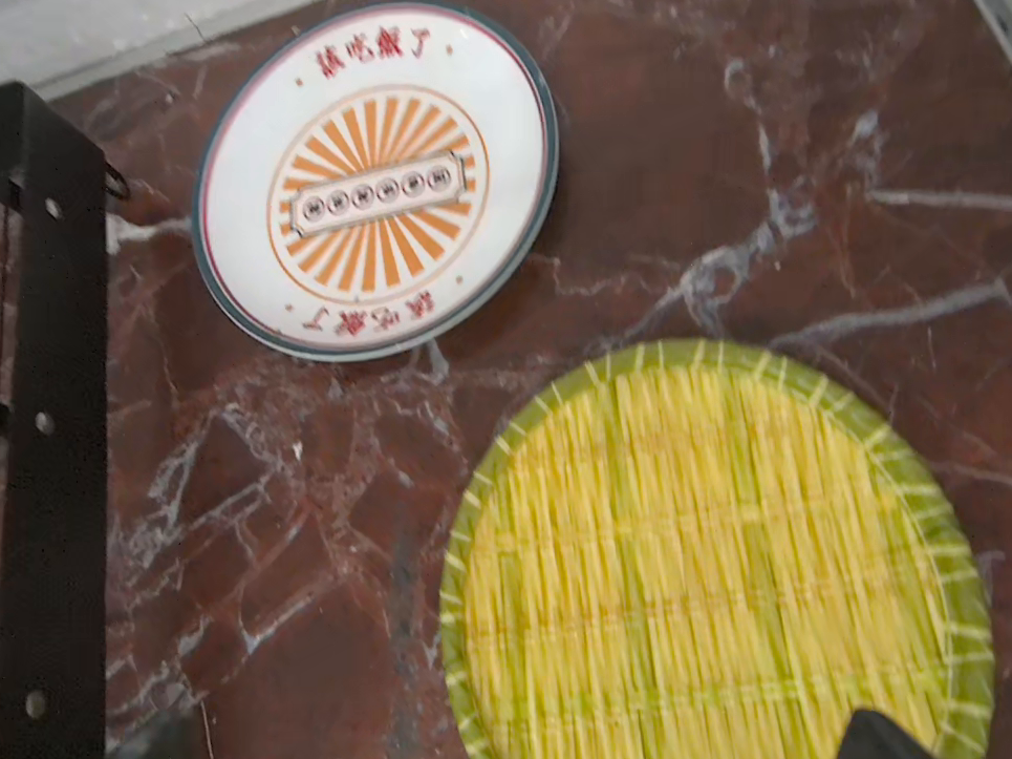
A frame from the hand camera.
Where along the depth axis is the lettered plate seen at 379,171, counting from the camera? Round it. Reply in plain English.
Close to 35 centimeters.
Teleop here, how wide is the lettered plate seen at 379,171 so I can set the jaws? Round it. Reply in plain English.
Roughly 18 centimeters.
